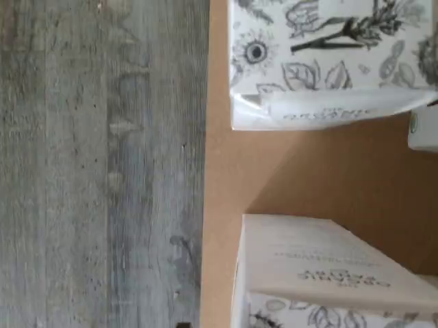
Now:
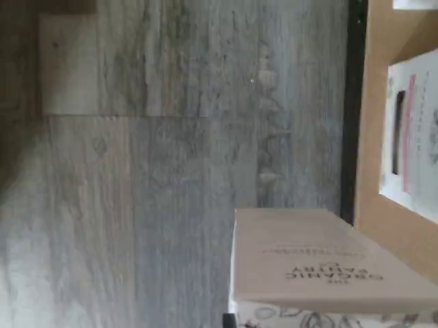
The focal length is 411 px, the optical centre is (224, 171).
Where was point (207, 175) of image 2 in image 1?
[43, 124]
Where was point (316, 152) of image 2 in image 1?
[181, 97]
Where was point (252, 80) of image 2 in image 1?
[99, 4]
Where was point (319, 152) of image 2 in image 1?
[185, 97]
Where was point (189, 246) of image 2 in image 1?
[19, 216]
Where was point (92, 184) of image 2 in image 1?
out of view
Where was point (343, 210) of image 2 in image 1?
hidden
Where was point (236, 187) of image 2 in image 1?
[80, 139]
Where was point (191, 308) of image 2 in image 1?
[22, 300]
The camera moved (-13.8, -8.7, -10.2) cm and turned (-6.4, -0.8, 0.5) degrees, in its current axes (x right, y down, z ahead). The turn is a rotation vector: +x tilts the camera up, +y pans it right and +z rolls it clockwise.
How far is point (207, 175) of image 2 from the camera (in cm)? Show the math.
Same point in image 1: (43, 124)
Lens distortion: small
With the camera's turn undone = (43, 124) rotated by (6.4, 0.8, -0.5) degrees = (46, 79)
Disparity in x = 46 − 207 = -161 px
Pixels from centre = 46 − 224 = -178 px
Depth = (focal length × move right − pixels from centre × move ahead) / disparity = (411 × (-13.8) − (-178) × (-10.2)) / (-161) = (-5671.8 − 1815.6) / (-161) = -7487.4 / (-161) = 46.5 cm
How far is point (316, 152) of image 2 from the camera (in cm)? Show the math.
Same point in image 1: (181, 97)
Lens distortion: small
With the camera's turn undone = (181, 97) rotated by (6.4, 0.8, -0.5) degrees = (185, 49)
Disparity in x = 185 − 316 = -131 px
Pixels from centre = 185 − 224 = -39 px
Depth = (focal length × move right − pixels from centre × move ahead) / disparity = (411 × (-13.8) − (-39) × (-10.2)) / (-131) = (-5671.8 − 397.8) / (-131) = -6069.6 / (-131) = 46.3 cm
